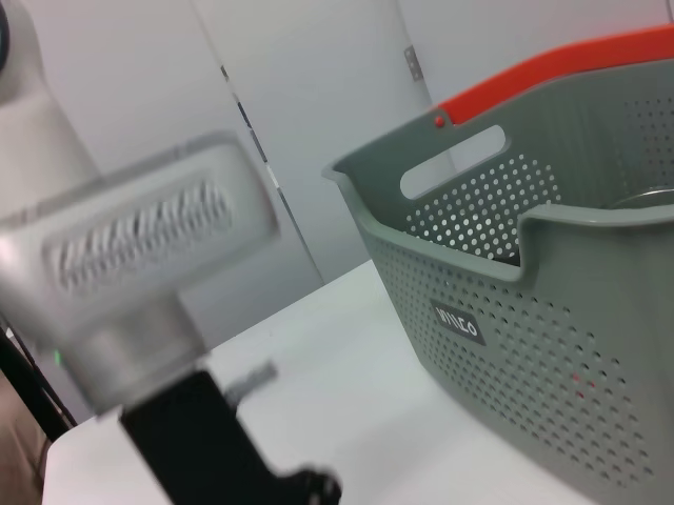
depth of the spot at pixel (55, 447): 708 mm
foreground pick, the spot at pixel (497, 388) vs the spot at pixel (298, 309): The spot at pixel (497, 388)
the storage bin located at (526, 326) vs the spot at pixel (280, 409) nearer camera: The storage bin located at (526, 326)
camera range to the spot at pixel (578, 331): 280 mm
